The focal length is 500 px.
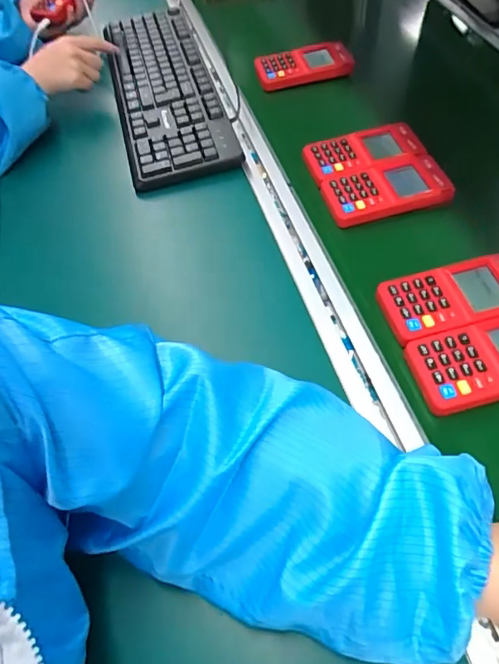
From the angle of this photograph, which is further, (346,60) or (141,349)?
(346,60)

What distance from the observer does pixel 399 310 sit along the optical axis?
0.46 metres

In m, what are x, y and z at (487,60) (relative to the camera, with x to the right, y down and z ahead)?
(0.403, -0.460, 0.819)

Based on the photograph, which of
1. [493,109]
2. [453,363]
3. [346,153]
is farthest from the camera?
[493,109]

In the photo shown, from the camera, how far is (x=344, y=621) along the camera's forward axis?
0.974ft

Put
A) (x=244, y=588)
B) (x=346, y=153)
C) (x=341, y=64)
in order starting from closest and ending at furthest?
(x=244, y=588) < (x=346, y=153) < (x=341, y=64)

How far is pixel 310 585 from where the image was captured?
0.30 metres

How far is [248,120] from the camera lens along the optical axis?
0.70 metres

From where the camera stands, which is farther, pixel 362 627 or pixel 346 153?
pixel 346 153

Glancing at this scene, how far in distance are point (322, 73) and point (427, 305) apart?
458 millimetres

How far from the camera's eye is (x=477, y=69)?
0.84m

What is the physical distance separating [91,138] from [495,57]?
669 mm

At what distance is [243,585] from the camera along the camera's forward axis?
0.33 meters

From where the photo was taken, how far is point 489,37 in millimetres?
792

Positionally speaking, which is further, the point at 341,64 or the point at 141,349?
the point at 341,64

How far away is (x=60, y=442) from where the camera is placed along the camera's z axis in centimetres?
27.0

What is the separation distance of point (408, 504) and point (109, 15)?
0.97 m

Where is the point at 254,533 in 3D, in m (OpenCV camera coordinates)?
(0.004, 0.130, 0.326)

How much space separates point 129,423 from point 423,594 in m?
0.20

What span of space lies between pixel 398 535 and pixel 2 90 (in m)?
0.68

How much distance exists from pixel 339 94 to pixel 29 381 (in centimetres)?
112.1

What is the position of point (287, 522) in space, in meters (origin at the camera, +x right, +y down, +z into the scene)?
(0.024, 0.121, 0.319)

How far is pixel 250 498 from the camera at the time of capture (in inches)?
12.67
